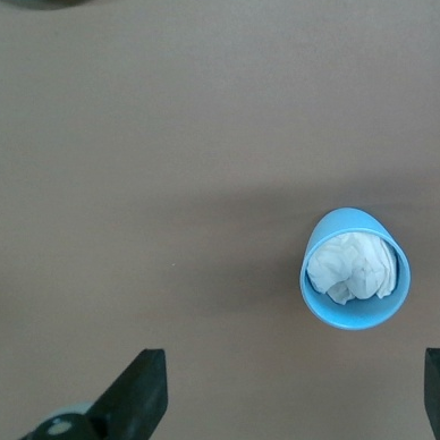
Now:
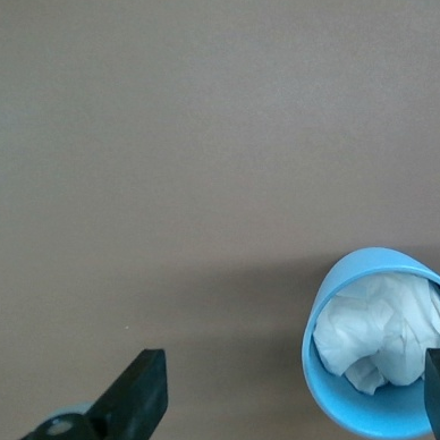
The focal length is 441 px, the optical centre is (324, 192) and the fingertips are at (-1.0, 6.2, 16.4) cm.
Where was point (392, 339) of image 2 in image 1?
[357, 271]
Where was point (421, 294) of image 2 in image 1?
[376, 244]
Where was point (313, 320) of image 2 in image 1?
[306, 261]
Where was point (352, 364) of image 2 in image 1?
[331, 286]
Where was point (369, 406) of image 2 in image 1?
[342, 311]
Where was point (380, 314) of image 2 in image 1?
[350, 255]
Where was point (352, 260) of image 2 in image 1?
[332, 218]
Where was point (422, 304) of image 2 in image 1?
[376, 249]
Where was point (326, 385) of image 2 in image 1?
[314, 299]
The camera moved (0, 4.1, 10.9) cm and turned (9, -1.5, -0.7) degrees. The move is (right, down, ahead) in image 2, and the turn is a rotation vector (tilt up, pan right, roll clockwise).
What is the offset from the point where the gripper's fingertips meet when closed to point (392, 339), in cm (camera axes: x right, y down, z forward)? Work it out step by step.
Match in image 1: (357, 271)
Lens distortion: small
Corrected for the turn = (357, 271) rotated by (-9, 1.5, 0.7) degrees = (369, 346)
Shift in x = 369 - 392 = -23 px
Pixels from centre = 369 - 324 = 45 px
Depth = (focal length * move right - pixels from centre * move ahead) / shift = (441 * 0 - 45 * 10.9) / (-23) = (0 - 490.5) / (-23) = -490.5 / (-23) = 21.3 cm
Right of the camera = (x - centre x) * depth / focal length = (392 - 324) * 21.3 / 441 = 3.3 cm
Down from the camera = (y - centre y) * depth / focal length = (339 - 192) * 21.3 / 441 = 7.1 cm
Offset = (right, down, depth) - fingertips = (3.3, 7.1, 21.3) - (-1.0, 6.2, 16.4) = (4.3, 0.9, 4.9) cm
Between the fingers? no
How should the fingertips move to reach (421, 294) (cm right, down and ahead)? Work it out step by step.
Match in image 1: (376, 244)
Lens distortion: small
Corrected for the turn = (376, 244) rotated by (-9, 1.5, 0.7) degrees = (389, 317)
Shift in x = 389 - 421 = -32 px
Pixels from centre = 389 - 324 = 65 px
Depth = (focal length * move right - pixels from centre * move ahead) / shift = (441 * 0 - 65 * 10.9) / (-32) = (0 - 708.5) / (-32) = -708.5 / (-32) = 22.1 cm
Right of the camera = (x - centre x) * depth / focal length = (421 - 324) * 22.1 / 441 = 4.9 cm
Down from the camera = (y - centre y) * depth / focal length = (294 - 192) * 22.1 / 441 = 5.1 cm
Offset = (right, down, depth) - fingertips = (4.9, 5.1, 22.1) - (-1.0, 6.2, 16.4) = (5.9, -1.1, 5.7) cm
Between the fingers? no
